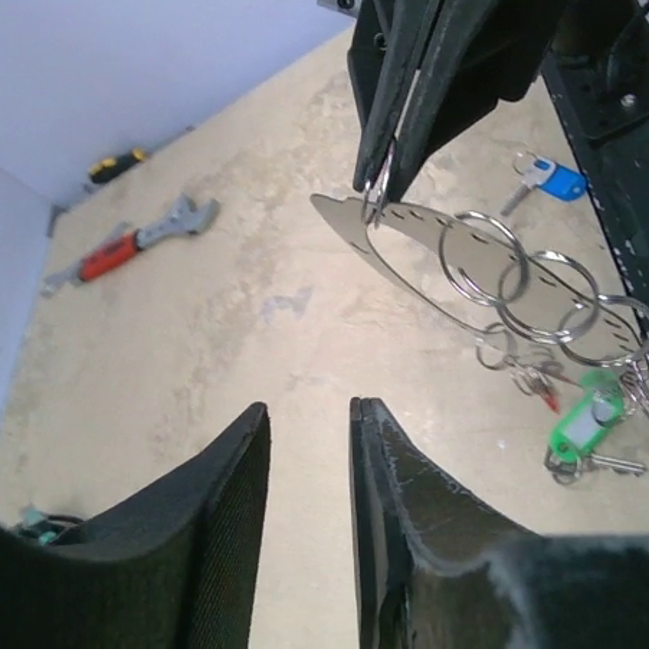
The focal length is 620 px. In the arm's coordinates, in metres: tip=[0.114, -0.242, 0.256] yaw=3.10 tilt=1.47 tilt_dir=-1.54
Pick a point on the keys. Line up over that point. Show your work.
Keys: pixel (595, 419)
Going straight down, the gripper lands at: (606, 579)
Gap right in the image ≈ 0.013 m
Gap up in the image ≈ 0.085 m
Image right, in the arm's axes = (cos(yaw), sin(yaw)) = (cos(3.10), sin(3.10)) = (-0.999, 0.042)
Image up, in the arm's axes = (-sin(yaw), cos(yaw)) = (-0.042, -0.999)
Move = gap right * image right + gap up * image up = 0.013 * (-0.999, 0.042) + 0.085 * (-0.042, -0.999) = (-0.017, -0.084) m
New position = tip + move = (0.114, -0.242) + (-0.017, -0.084) = (0.097, -0.326) m
Distance to move = sqrt((-0.017)^2 + (-0.084)^2) = 0.086 m
Lined up already (within 0.02 m)? 0.086 >= 0.02, so no
